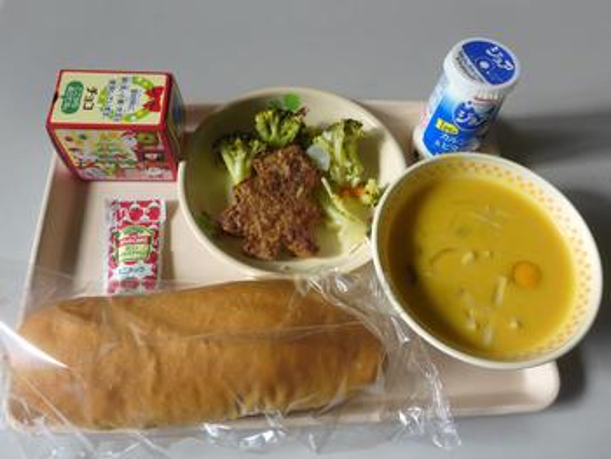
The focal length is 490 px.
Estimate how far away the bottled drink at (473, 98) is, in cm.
36.8
